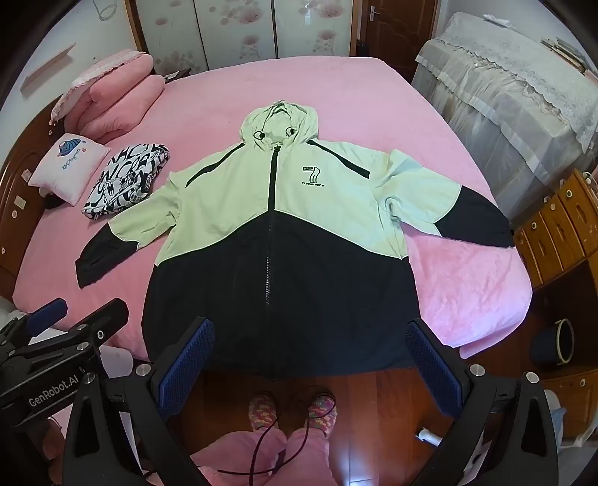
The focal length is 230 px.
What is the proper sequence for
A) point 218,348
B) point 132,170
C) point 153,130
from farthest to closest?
point 153,130
point 132,170
point 218,348

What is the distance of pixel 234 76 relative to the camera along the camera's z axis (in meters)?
1.061

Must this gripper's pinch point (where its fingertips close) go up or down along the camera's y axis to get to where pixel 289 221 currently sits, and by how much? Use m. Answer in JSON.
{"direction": "up", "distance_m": 0.110}

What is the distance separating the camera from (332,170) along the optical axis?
553 mm

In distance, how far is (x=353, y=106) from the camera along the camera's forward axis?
0.752 m

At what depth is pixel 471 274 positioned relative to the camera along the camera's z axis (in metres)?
0.414

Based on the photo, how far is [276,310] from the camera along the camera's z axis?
43.5 centimetres

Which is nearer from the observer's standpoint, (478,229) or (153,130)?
(478,229)

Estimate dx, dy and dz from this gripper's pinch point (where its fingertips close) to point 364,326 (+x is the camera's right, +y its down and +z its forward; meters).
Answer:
(0.110, 0.101, 0.289)

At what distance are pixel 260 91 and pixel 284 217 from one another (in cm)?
80.9

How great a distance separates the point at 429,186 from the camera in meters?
0.514

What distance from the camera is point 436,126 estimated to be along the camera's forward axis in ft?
2.218

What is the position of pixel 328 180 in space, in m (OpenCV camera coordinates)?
(0.054, -0.180, 0.539)

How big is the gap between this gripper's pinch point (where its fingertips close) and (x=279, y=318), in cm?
31.6

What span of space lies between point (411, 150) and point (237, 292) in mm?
644

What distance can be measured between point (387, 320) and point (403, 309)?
0.038 m

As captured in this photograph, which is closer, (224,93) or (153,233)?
(153,233)

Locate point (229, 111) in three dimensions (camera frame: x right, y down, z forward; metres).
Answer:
(-0.333, -0.623, 0.822)

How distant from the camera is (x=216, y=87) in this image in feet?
3.300

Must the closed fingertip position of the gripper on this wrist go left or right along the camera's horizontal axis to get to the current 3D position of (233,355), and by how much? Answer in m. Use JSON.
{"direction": "left", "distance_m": 0.147}

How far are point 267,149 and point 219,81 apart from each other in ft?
3.171

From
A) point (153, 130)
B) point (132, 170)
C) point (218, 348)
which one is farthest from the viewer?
point (153, 130)

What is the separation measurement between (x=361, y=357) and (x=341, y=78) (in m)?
1.191

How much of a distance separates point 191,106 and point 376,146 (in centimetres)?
97.9

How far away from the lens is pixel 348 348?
1.339ft

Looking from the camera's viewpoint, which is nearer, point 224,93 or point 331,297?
point 331,297

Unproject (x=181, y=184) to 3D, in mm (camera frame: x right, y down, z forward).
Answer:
(-360, -202, 573)
